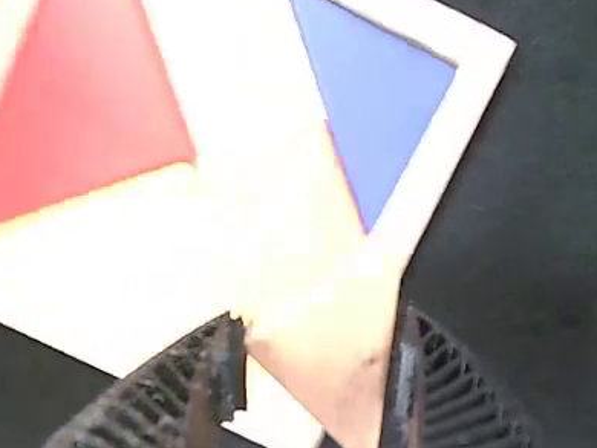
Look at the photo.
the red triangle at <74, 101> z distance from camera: 6.9 inches.
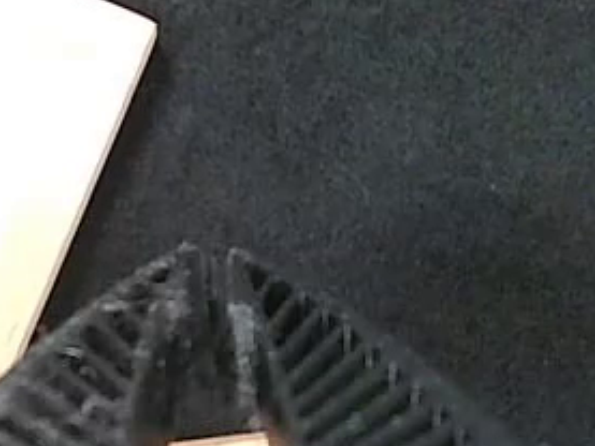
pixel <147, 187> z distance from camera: 6.9 inches.
